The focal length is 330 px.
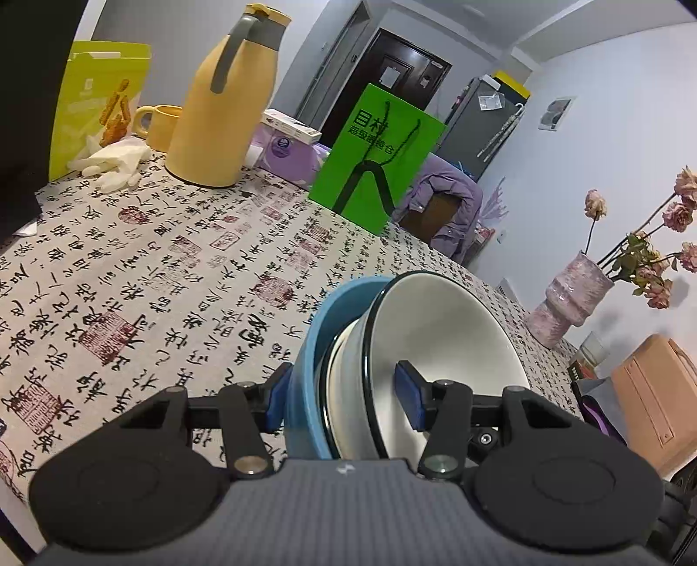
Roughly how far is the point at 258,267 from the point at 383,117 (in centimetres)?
39.9

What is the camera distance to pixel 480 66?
3663mm

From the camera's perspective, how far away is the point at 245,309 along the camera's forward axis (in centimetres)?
33.6

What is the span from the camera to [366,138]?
60.3cm

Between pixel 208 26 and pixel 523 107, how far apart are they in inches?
124.57

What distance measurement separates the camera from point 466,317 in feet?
0.55

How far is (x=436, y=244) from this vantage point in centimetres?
132.9

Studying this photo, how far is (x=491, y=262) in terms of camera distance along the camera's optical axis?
1976 millimetres

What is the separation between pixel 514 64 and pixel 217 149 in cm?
401.3

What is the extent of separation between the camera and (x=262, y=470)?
0.06 metres

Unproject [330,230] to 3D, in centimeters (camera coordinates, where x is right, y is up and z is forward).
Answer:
(-3.1, 11.0, 59.9)

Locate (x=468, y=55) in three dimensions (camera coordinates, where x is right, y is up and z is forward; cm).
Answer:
(178.8, 343.0, 361.9)

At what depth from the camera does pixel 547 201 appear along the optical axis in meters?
1.63

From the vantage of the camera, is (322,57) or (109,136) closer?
(109,136)

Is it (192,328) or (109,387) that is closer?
(109,387)

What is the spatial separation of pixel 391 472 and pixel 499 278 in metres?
1.96

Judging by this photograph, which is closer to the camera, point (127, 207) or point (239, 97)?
point (127, 207)
